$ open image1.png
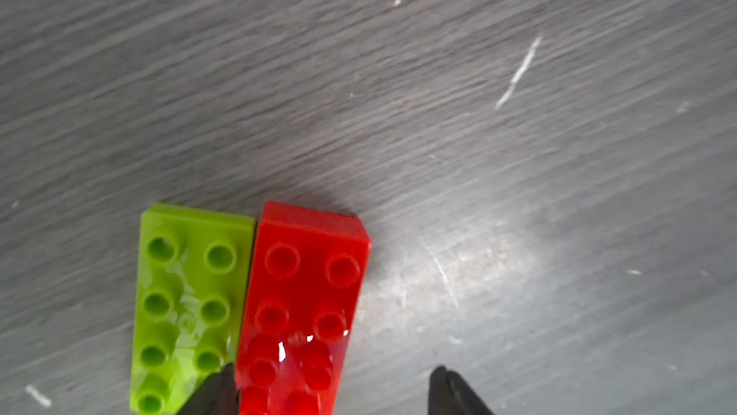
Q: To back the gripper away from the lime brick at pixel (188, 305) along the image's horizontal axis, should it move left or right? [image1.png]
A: right
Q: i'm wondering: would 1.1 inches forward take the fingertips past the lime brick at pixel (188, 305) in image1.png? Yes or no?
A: yes
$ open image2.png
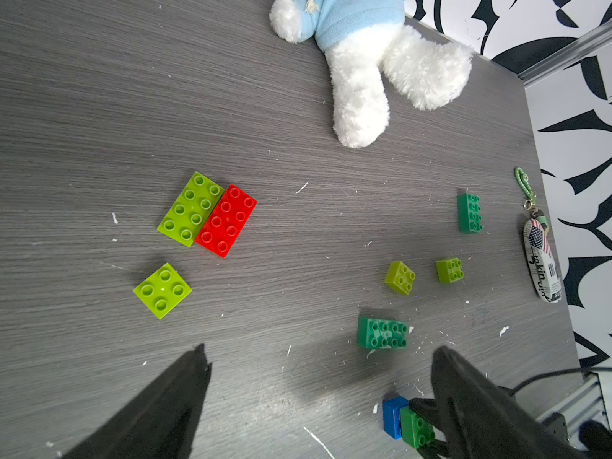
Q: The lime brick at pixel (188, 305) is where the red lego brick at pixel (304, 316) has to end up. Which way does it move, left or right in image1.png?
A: left
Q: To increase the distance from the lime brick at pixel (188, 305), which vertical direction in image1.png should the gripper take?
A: down
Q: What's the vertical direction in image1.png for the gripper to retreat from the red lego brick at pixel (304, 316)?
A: down
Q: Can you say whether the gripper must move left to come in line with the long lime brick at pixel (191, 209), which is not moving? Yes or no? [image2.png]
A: yes
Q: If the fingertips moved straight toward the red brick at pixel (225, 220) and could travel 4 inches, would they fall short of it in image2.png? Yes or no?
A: yes
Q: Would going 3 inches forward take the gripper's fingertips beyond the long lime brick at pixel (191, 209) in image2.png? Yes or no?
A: no
